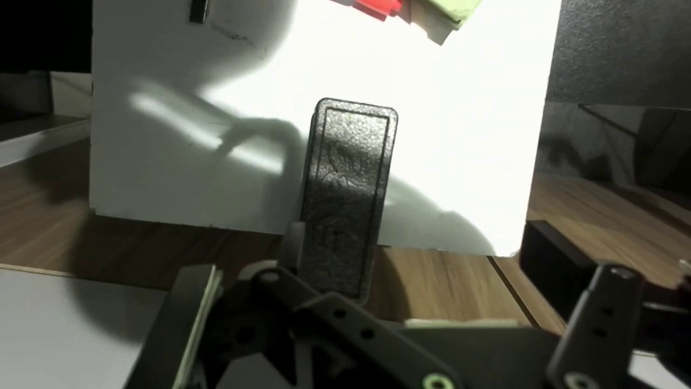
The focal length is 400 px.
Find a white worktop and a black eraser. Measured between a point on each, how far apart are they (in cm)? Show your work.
White worktop: at (475, 134), depth ≈ 25.6 cm
Black eraser: at (350, 178), depth ≈ 24.3 cm
Gap in the image plane ≈ 8.6 cm
Depth gap = 25.6 − 24.3 = 1.3 cm
Straight-line distance = √(gap in the image plane² + depth gap²) = √(8.6² + 1.3²) = 8.7 cm
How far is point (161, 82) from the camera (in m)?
0.267
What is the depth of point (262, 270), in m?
0.114
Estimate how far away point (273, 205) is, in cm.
27.1
